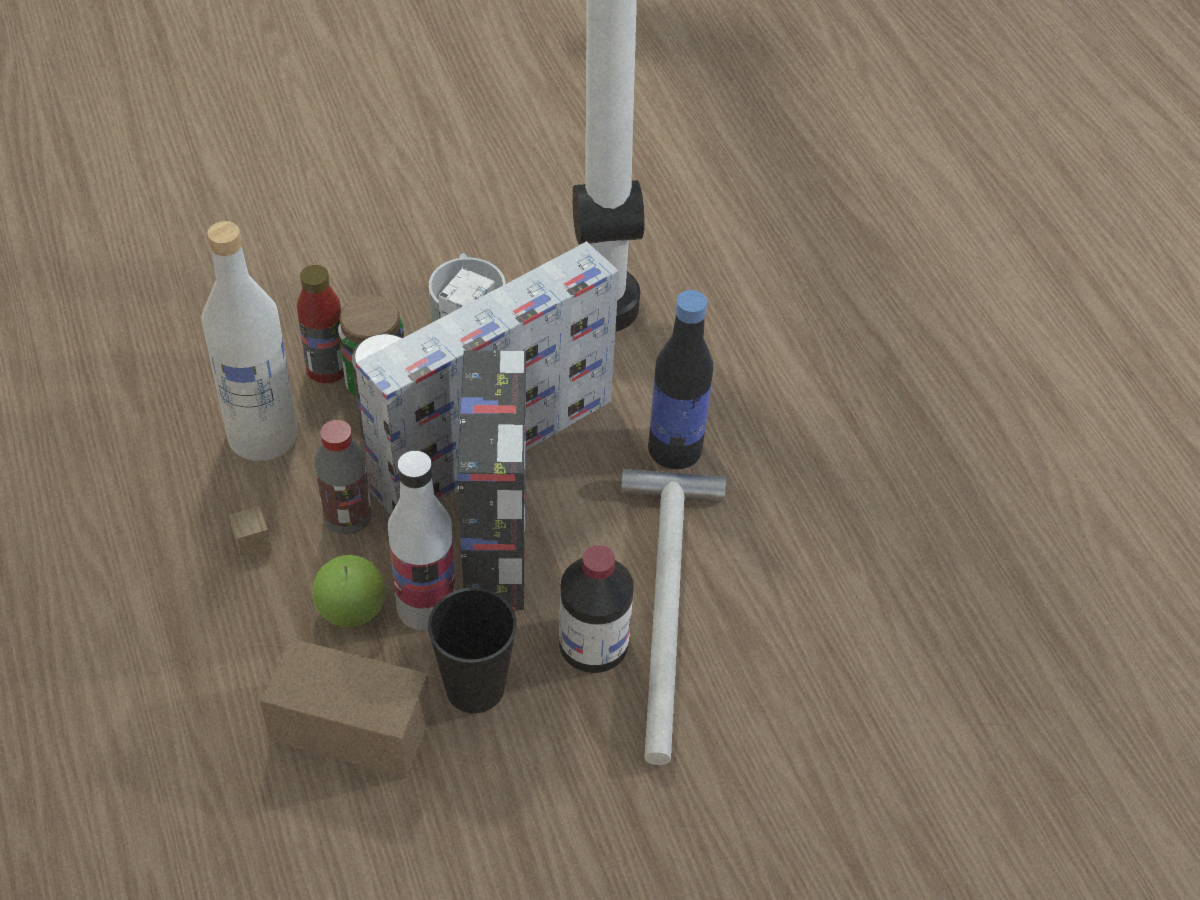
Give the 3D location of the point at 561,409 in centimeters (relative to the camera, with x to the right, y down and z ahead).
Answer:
(-4.2, -4.4, 177.9)

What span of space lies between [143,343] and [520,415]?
56.8 centimetres

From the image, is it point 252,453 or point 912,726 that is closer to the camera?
point 912,726

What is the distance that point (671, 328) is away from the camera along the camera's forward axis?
1911 millimetres

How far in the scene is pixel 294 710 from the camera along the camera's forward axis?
1.492m

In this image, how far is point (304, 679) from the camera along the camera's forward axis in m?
1.512

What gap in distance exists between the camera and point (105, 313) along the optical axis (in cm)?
189.3

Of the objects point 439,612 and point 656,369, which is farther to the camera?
point 656,369

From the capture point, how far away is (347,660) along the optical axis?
5.008 ft

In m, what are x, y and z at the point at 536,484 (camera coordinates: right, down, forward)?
(-0.068, 0.037, 1.759)

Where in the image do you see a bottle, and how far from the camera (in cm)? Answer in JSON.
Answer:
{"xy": [342, 480], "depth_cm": 163.7}

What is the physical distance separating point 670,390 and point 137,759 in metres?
0.634

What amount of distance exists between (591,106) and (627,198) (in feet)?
0.395

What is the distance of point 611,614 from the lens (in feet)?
5.044

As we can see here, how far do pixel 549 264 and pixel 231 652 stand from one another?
19.81 inches

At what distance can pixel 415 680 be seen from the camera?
1.516 metres

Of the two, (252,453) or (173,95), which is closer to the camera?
(252,453)

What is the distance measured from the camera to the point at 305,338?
1.789 metres
